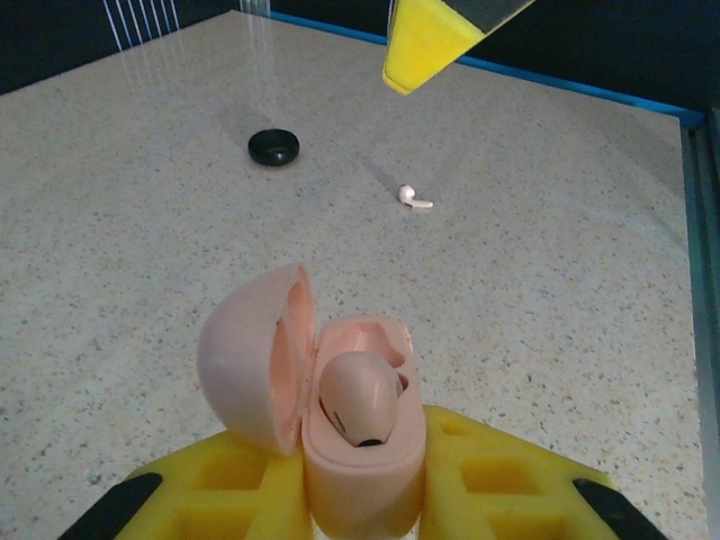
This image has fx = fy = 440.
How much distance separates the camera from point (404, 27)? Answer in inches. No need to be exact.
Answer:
6 inches
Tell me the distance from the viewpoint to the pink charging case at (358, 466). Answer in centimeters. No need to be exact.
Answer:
6 centimeters
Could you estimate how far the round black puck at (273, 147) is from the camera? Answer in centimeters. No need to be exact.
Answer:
41 centimeters
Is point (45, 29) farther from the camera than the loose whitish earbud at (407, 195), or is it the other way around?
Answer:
Point (45, 29)
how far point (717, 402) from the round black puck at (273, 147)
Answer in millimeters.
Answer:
385 millimeters
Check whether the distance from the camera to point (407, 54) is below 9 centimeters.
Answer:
No
